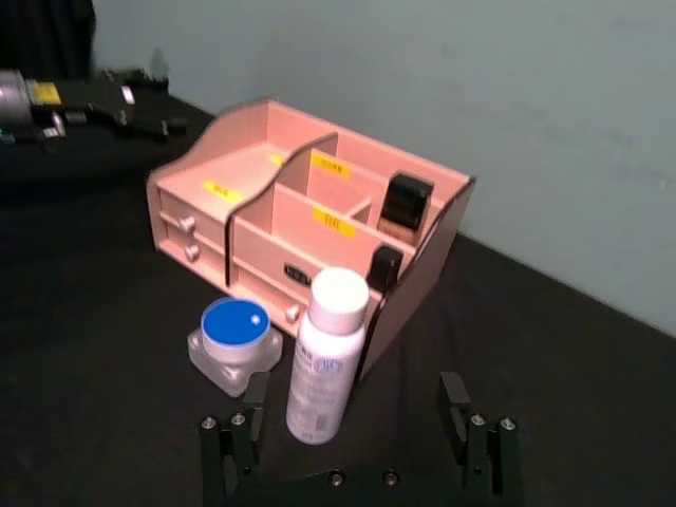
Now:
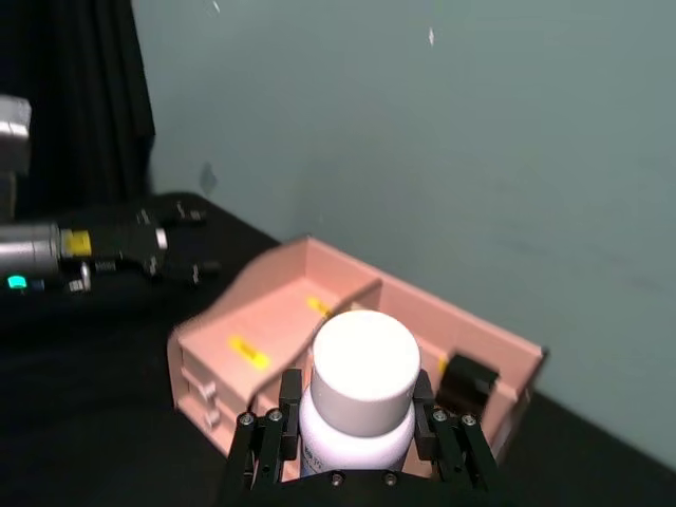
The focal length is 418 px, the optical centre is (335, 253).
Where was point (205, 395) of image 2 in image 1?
[185, 226]
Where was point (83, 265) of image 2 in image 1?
[54, 114]
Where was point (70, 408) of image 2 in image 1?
[59, 251]
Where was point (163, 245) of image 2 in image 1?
[130, 101]
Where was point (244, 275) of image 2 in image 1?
[211, 127]
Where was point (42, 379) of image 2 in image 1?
[26, 230]
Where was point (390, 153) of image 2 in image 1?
[343, 23]
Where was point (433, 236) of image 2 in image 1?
[383, 104]
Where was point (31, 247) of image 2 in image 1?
[1, 92]
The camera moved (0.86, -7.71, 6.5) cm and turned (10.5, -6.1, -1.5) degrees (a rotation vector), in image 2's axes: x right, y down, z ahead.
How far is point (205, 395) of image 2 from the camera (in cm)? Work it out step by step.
In image 1: (185, 226)
Lens distortion: small
Without the rotation = (185, 226) rotated by (-10.5, 6.1, 1.5) degrees = (233, 299)
Shift in y = 299 - 395 = -96 px
Pixels from centre = 299 - 253 = 46 px
Depth = (focal length * move down - pixels from centre * move ahead) / shift = (418 * (-7.71) - 46 * 6.5) / (-96) = (-3222.78 - 299) / (-96) = -3521.78 / (-96) = 36.7 cm
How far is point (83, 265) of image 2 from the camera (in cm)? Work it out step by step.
In image 1: (54, 114)
Lens distortion: small
Without the rotation = (54, 114) rotated by (-10.5, 6.1, 1.5) degrees = (127, 195)
Shift in y = 195 - 265 = -70 px
Pixels from centre = 195 - 253 = -58 px
Depth = (focal length * move down - pixels from centre * move ahead) / shift = (418 * (-7.71) - (-58) * 6.5) / (-70) = (-3222.78 - (-377)) / (-70) = -2845.78 / (-70) = 40.7 cm
